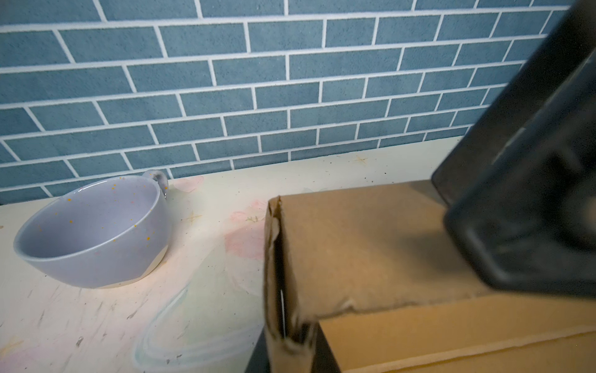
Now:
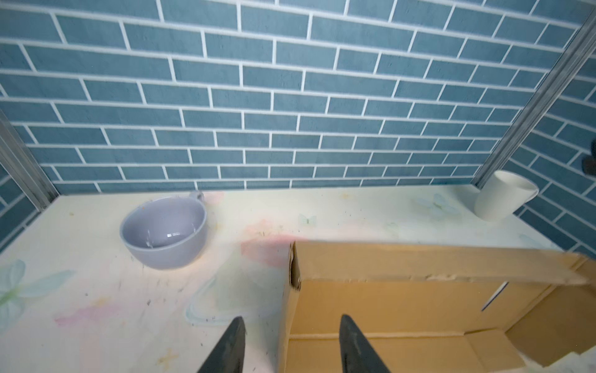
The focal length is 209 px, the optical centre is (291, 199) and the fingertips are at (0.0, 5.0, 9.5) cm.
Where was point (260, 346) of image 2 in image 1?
out of view
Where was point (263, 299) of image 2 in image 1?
[258, 316]
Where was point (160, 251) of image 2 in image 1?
[68, 259]
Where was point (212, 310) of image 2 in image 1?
[178, 344]
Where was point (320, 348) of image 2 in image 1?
out of view
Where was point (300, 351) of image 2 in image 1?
out of view
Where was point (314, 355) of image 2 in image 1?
out of view
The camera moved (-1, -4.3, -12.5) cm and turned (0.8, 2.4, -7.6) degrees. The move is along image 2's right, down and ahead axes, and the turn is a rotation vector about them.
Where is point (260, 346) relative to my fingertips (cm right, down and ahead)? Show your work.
In image 1: out of view, so can't triangulate
Depth by eye ≈ 27.0 cm
Right of the camera ≈ -3.9 cm
Down from the camera ≈ 17.7 cm
From the fingertips = (right, down, depth) - fingertips = (-3.9, 17.7, 27.0) - (0.0, 5.0, 9.5) = (-3.9, 12.7, 17.5) cm
Between the fingers? no
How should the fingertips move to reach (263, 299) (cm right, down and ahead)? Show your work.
In image 1: (258, 316)
Lens distortion: small
Corrected for the turn = (258, 316) rotated by (-0.8, -2.4, 7.6) degrees = (233, 315)
Shift in x = 233 - 263 = -30 px
Pixels from centre = 233 - 291 = -58 px
Depth = (focal length × move right - pixels from centre × move ahead) / shift = (209 × (-1) - (-58) × (-12.5)) / (-30) = (-209 - 725) / (-30) = -934 / (-30) = 31.1 cm
Right of the camera ≈ -4.1 cm
Down from the camera ≈ 13.9 cm
From the fingertips = (right, down, depth) - fingertips = (-4.1, 13.9, 31.1) - (0.0, 5.0, 9.5) = (-4.1, 8.9, 21.6) cm
Between the fingers? no
